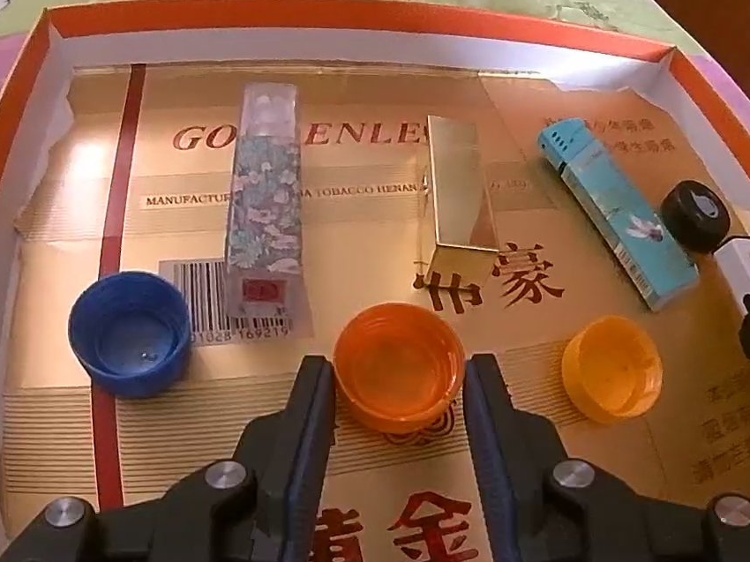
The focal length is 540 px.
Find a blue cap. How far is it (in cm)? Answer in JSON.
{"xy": [130, 334], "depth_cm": 12.1}
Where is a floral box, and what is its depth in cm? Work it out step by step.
Position in the image: (266, 215)
Edges: (228, 200), (301, 200)
Size in the image = 301 - 228 = 73 px
Real size ≈ 1.9 cm
Distance = focal length · real size / size in the image = 540 · 1.9 / 73 = 14.1 cm
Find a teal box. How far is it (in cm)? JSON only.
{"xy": [615, 224], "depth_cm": 17.8}
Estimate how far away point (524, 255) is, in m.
0.173
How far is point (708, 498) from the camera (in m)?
0.133
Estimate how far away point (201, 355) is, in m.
0.129
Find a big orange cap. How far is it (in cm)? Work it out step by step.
Position in the image: (401, 363)
Edges: (375, 432), (417, 306)
Size in the image = √((417 - 375)² + (432 - 306)²) = 133 px
Real size ≈ 3.1 cm
Distance = focal length · real size / size in the image = 540 · 3.1 / 133 = 12.6 cm
